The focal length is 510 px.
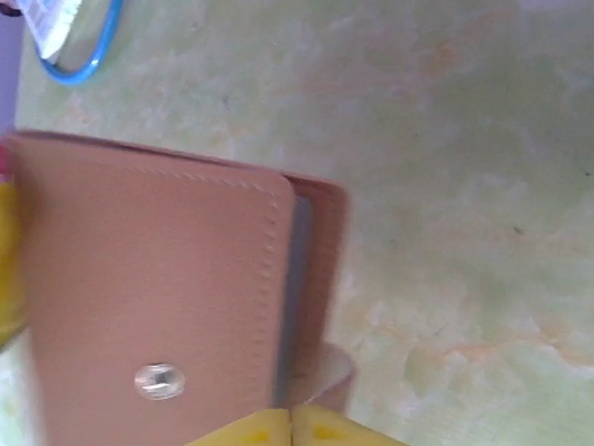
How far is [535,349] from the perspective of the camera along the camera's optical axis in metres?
0.19

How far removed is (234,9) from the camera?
0.993 ft

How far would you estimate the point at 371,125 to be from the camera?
24.0 centimetres

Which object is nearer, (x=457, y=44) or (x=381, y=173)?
(x=457, y=44)

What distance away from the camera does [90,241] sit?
12.3cm

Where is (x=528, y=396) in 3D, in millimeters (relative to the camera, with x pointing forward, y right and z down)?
(191, 86, 65)

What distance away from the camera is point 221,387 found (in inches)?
5.04

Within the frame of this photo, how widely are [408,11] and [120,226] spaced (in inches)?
6.77

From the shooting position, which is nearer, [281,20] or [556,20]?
[556,20]

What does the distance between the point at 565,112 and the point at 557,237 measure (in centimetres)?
4.5

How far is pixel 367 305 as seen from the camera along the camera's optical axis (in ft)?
0.78

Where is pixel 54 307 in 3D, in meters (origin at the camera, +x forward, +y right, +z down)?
(0.131, -0.064, 0.022)

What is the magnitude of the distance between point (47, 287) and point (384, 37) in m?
0.18

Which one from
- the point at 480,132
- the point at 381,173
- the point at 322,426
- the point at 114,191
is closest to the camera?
the point at 322,426

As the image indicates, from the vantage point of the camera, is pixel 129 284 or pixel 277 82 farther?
pixel 277 82

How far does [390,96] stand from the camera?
234mm

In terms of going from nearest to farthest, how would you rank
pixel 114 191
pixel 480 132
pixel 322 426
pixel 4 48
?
pixel 322 426 < pixel 114 191 < pixel 480 132 < pixel 4 48

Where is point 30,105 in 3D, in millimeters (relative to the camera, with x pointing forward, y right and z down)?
(476, -252, -111)

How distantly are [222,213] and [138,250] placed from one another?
0.081 feet

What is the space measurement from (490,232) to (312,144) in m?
0.10

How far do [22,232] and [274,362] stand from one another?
6.9cm

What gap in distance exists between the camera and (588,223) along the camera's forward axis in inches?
7.17

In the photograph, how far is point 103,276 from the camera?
127 mm
